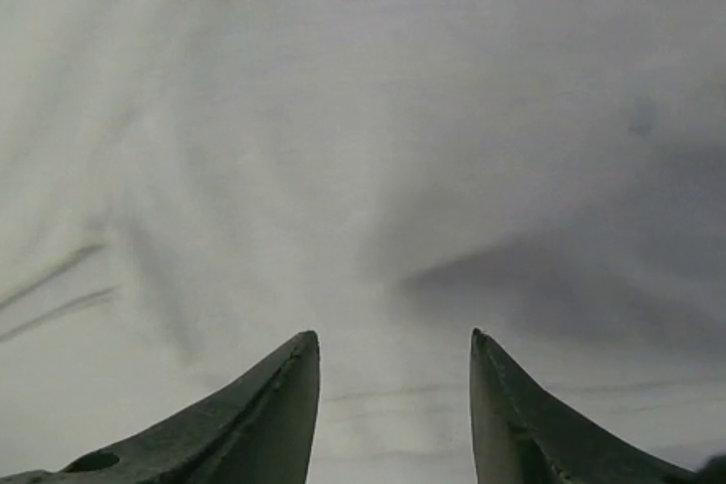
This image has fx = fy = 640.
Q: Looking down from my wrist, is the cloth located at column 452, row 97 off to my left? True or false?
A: False
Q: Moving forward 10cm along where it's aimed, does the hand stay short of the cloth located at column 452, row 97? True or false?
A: False
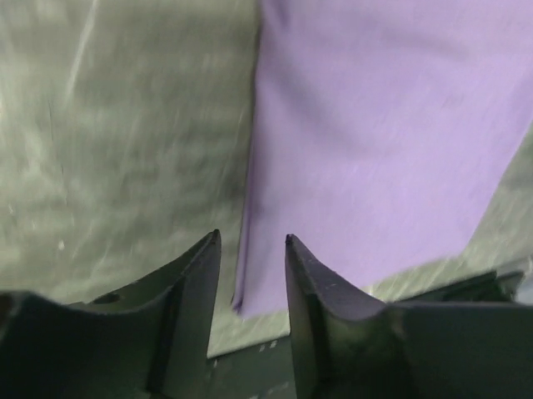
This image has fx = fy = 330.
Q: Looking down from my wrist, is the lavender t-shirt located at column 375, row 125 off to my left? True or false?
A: False
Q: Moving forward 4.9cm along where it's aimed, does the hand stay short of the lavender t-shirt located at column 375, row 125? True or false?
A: True
